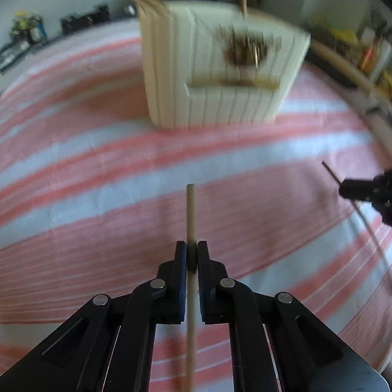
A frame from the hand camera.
How far off is the striped pink-and-white cloth at (70,168) from whoever took this picture?
=> 0.16 metres
Please determine how far apart the pale chopstick at (190,211) and the white ribbed utensil holder at (221,97) are.
=> 0.11 metres
What's the distance from my viewpoint to point (275,233)?
=> 0.15 metres
